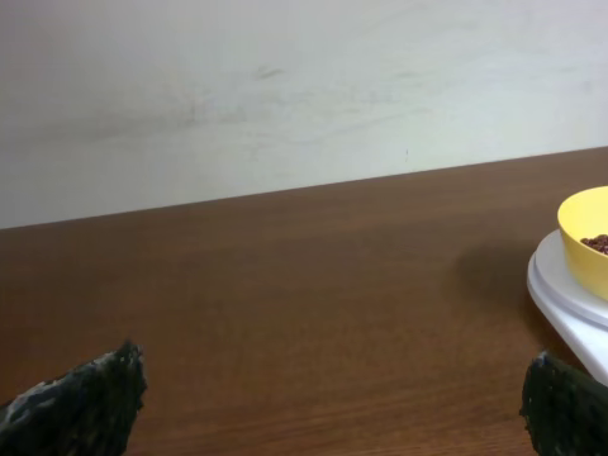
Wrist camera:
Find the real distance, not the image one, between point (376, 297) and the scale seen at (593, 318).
Around 6.9 in
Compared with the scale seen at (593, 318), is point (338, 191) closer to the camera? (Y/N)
N
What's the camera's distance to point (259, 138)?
Around 23.5 in
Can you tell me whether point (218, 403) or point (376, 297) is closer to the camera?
Point (218, 403)
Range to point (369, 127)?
Around 23.1 in
